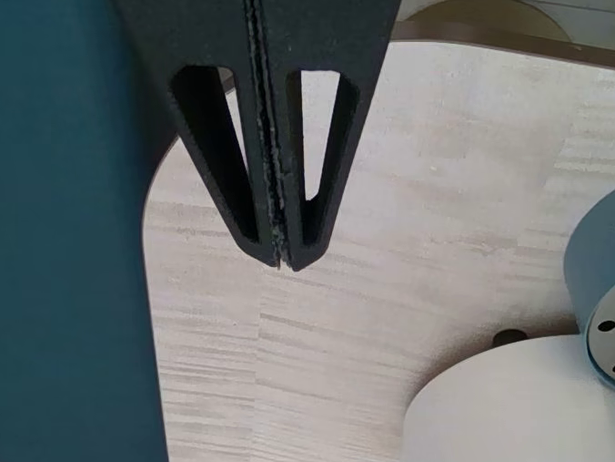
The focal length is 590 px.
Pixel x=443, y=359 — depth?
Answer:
around 14.5 inches
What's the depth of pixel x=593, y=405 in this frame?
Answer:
around 11.3 inches
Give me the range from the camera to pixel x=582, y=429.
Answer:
around 11.0 inches
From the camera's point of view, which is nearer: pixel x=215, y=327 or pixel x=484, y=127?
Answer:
pixel x=484, y=127
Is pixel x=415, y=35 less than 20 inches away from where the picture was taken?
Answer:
yep
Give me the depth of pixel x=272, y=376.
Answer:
around 15.7 inches
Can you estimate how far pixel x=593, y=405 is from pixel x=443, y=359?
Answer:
around 3.9 inches
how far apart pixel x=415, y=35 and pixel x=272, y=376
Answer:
around 9.8 inches
